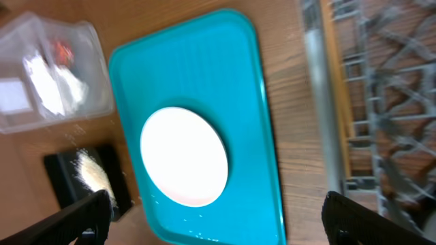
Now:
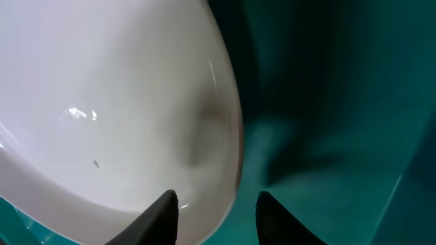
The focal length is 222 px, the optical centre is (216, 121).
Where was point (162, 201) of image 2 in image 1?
on the gripper
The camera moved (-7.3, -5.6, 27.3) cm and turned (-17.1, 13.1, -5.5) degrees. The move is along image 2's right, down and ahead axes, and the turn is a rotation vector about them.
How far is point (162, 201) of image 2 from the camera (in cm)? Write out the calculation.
Same point in image 1: it moves with the camera, so can't triangulate
Depth ≈ 8.1 cm
